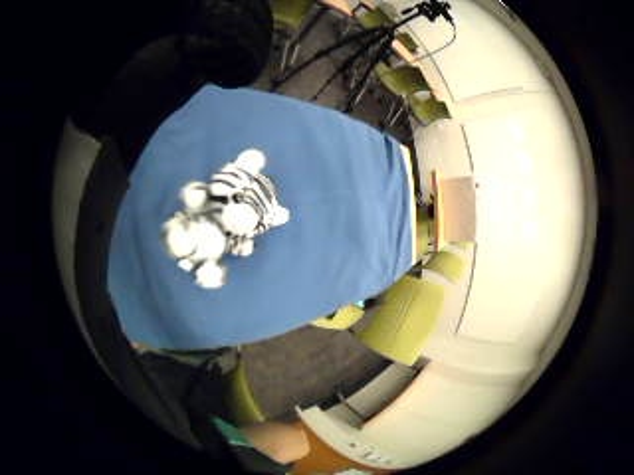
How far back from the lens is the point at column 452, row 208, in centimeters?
75.6 centimeters
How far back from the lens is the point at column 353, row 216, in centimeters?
33.8 centimeters
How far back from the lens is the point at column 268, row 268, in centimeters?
23.7 centimeters
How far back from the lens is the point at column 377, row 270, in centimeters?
40.1 centimeters
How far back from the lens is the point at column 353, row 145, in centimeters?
33.4 centimeters
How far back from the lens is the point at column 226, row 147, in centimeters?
18.9 centimeters
